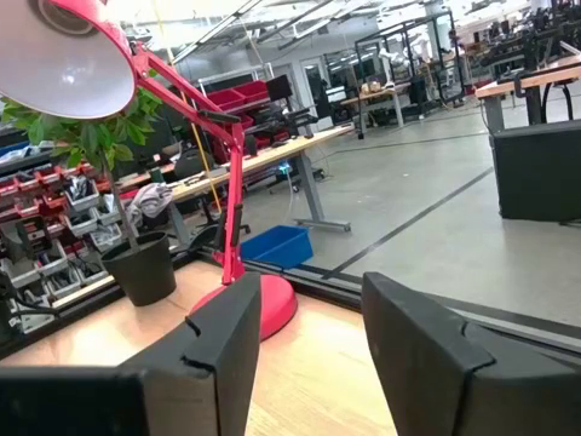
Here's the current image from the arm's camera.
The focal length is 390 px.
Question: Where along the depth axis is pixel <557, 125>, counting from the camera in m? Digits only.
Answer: 2.10

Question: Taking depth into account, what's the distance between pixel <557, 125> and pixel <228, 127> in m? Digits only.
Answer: 2.16

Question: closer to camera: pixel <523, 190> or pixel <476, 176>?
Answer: pixel <523, 190>

